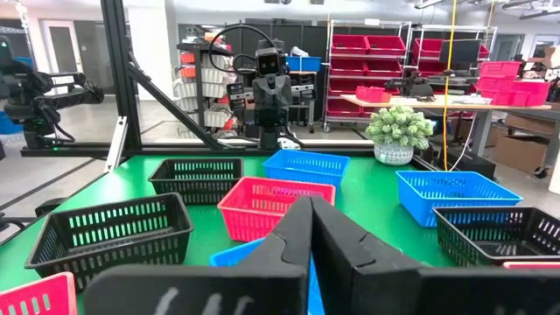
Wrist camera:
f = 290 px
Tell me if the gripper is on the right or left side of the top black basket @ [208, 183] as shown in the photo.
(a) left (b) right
b
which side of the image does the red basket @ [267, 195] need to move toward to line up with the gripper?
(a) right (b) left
a
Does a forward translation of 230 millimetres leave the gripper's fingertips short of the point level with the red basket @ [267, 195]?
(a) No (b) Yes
b
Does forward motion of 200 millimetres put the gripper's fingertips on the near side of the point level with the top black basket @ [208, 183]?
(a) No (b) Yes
b
